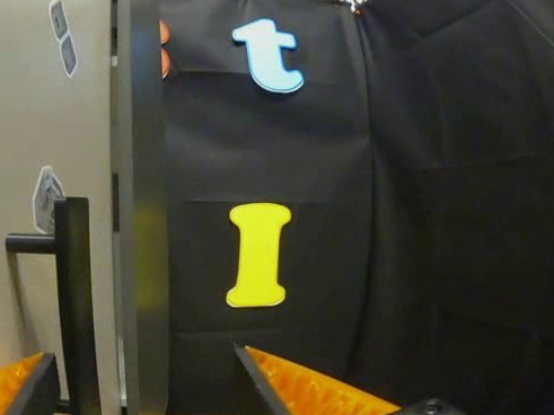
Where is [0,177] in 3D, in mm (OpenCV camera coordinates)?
(-108, -13, 112)

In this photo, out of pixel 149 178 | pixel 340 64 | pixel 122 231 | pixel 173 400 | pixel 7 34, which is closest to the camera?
pixel 7 34

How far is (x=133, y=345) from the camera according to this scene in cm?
31.9

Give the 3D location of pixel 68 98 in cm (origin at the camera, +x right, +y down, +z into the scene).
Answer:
(-13.4, -8.5, 20.0)

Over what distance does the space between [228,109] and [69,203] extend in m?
0.877

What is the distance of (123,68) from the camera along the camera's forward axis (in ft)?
1.017

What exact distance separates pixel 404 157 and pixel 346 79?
318 millimetres

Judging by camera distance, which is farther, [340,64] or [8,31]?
[340,64]

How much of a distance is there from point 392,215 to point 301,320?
41.4 cm

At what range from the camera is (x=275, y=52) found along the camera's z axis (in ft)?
3.214

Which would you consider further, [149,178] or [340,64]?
[340,64]

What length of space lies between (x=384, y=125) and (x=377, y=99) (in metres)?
0.099

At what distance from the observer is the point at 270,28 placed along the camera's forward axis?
98.2cm

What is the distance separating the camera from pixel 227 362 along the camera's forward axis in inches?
36.45

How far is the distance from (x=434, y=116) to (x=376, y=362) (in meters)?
0.774

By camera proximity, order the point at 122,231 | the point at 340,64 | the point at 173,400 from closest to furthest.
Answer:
the point at 122,231 → the point at 173,400 → the point at 340,64

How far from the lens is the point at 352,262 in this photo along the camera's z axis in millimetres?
1027

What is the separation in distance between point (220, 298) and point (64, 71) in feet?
2.701

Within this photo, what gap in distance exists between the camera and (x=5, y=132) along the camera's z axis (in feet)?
0.378

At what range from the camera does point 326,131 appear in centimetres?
101.4

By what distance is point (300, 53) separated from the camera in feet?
3.315

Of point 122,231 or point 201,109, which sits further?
point 201,109

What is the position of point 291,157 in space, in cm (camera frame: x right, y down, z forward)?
(4.4, -15.2, 98.1)
